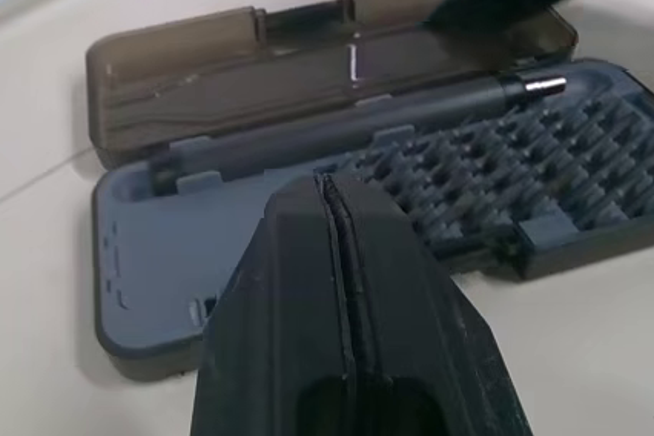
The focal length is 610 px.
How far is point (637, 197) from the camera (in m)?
0.186
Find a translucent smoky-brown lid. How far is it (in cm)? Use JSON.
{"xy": [238, 68], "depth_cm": 27.8}
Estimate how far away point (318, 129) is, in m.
0.219
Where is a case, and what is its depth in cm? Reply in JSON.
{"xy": [593, 174], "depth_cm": 19.5}
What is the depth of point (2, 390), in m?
0.177
